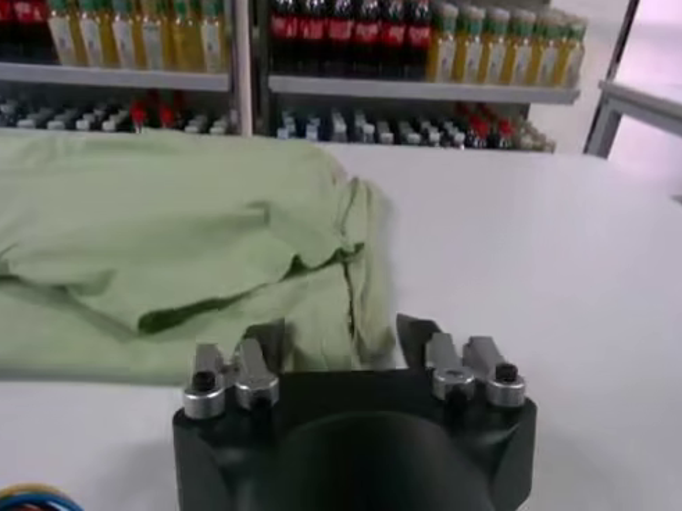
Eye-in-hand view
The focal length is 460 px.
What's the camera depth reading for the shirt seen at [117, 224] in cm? 30.8 cm
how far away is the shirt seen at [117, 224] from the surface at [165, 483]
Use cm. 19.5 cm
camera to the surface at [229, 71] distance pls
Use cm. 122.0 cm
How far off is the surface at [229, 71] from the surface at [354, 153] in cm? 87.2 cm
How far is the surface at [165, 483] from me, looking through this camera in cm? 16.6 cm
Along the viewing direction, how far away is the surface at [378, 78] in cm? 124.1 cm
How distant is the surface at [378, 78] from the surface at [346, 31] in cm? 14.3 cm
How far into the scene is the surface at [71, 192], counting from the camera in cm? 37.2 cm
